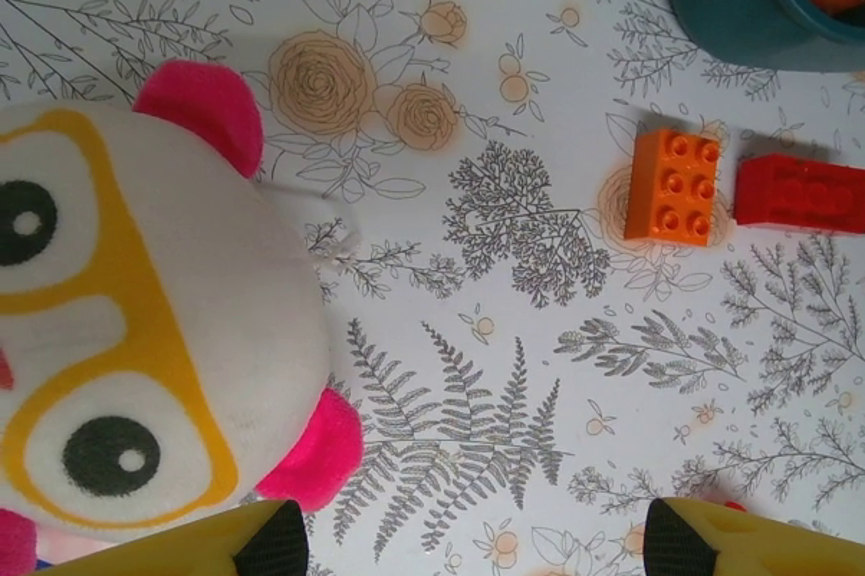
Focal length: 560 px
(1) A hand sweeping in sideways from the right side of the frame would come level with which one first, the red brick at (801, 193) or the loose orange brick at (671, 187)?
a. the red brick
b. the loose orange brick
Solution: a
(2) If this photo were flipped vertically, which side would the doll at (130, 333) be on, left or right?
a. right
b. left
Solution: b
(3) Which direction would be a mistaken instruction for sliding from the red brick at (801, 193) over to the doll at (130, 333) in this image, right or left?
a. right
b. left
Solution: a
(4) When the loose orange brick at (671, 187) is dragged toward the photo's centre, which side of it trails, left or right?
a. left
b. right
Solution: b
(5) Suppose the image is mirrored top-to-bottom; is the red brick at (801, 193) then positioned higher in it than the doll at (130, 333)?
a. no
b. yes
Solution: a
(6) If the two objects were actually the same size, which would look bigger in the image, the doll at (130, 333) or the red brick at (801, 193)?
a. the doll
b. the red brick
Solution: a
